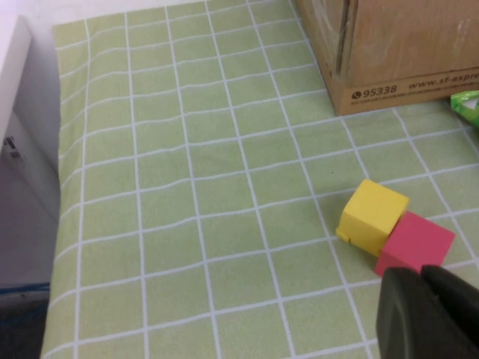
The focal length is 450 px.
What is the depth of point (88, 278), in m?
0.347
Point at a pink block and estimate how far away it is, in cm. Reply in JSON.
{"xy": [418, 242], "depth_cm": 30.4}
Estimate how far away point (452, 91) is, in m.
0.420
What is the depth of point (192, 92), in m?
0.466
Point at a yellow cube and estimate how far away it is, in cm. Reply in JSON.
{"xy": [375, 209], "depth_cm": 32.2}
